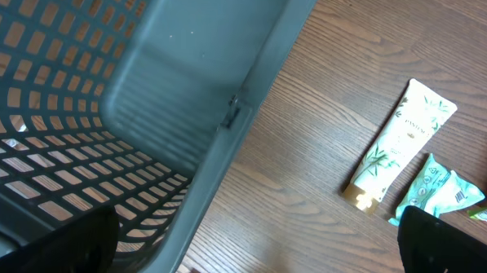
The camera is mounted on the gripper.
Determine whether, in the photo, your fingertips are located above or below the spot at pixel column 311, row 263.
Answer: above
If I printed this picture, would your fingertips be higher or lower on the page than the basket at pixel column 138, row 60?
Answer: lower
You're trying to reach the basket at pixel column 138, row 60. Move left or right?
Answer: left
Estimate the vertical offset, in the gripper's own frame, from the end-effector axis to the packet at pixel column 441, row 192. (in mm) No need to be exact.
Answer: down by 171 mm
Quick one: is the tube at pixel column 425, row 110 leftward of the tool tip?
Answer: no
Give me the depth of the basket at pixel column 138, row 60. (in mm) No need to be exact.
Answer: 464 mm
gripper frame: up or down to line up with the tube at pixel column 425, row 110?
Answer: down
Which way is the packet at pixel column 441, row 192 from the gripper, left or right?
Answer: right
